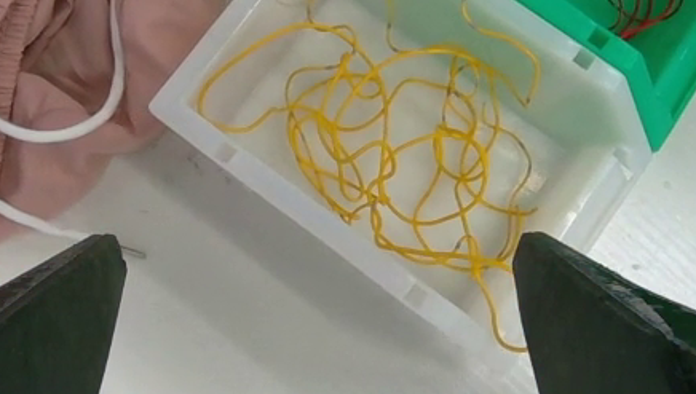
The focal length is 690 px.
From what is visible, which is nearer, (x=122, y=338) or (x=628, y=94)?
(x=628, y=94)

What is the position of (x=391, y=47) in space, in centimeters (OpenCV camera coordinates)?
(2.0, -7.0, 31.9)

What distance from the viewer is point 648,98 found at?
28.6cm

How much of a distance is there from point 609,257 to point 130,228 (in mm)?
231

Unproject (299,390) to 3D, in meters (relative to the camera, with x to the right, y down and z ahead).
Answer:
(-0.023, 0.090, 0.325)

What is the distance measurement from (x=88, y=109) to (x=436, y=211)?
0.559 feet

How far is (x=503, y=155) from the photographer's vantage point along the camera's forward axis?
0.336 meters

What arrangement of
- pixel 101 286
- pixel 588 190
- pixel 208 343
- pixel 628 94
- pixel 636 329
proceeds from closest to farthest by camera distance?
pixel 636 329
pixel 101 286
pixel 628 94
pixel 588 190
pixel 208 343

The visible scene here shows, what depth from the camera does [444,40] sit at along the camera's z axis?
1.022 ft

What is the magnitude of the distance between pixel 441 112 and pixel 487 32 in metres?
0.064

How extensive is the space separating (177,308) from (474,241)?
14.4 centimetres

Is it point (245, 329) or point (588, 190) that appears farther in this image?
point (245, 329)

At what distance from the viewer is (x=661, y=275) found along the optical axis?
0.337 m

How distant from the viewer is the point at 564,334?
0.121 m

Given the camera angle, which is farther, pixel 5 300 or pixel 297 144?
pixel 297 144

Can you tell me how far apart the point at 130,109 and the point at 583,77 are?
189 millimetres

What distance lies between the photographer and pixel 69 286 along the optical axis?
11.8cm

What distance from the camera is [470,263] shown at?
326 millimetres

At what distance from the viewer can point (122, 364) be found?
0.324 metres

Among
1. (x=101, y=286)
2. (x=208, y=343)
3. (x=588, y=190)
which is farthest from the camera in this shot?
(x=208, y=343)

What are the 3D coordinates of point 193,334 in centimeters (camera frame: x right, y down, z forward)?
(-7.3, 6.4, 32.6)

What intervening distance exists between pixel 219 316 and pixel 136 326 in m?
0.039

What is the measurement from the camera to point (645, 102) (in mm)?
286
